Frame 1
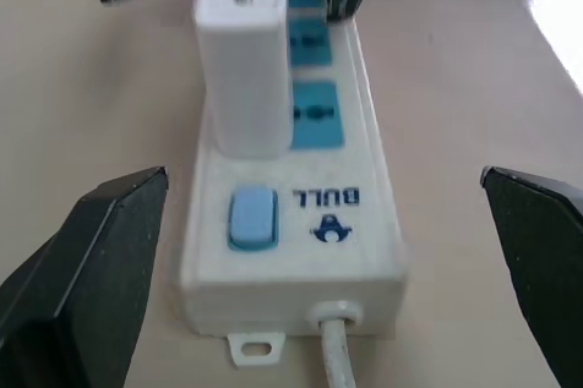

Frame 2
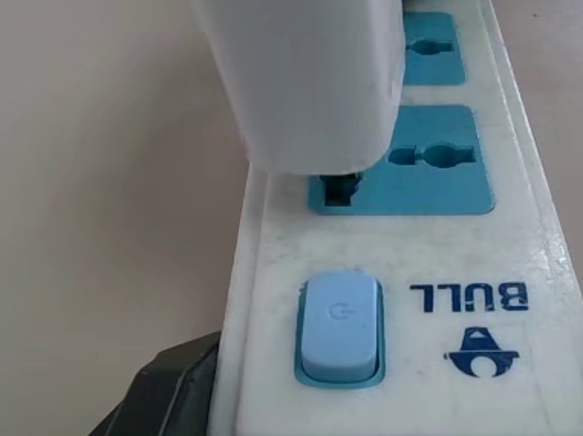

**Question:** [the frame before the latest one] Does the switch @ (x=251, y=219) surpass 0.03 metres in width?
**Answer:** no

